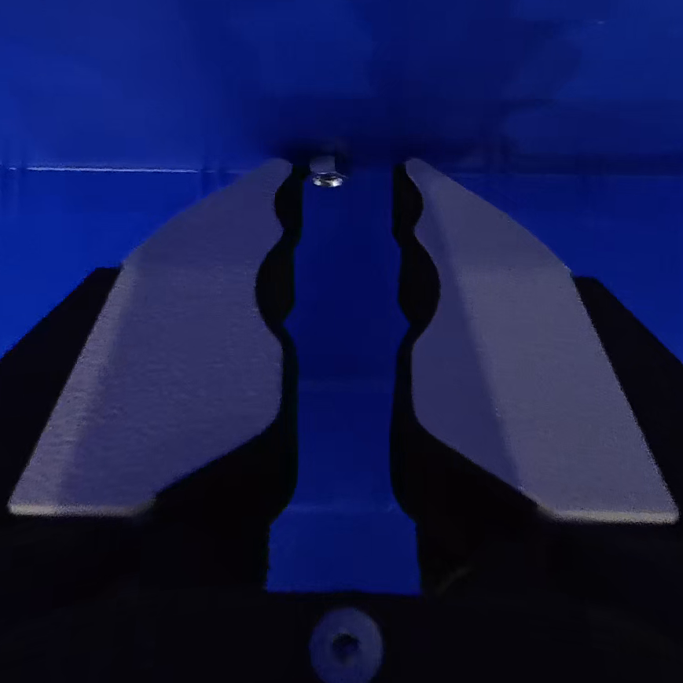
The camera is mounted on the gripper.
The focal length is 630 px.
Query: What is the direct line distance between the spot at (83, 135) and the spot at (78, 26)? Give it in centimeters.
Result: around 4.2 centimetres
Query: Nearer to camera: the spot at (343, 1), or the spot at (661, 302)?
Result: the spot at (343, 1)
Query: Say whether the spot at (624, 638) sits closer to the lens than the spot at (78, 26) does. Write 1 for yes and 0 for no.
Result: 1
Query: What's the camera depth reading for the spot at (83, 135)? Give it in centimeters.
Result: around 12.4 centimetres
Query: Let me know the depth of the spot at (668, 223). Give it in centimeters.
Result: around 14.7 centimetres
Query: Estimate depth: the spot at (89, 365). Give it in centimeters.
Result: around 8.1 centimetres
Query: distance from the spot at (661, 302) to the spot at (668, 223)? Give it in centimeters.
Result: around 1.9 centimetres
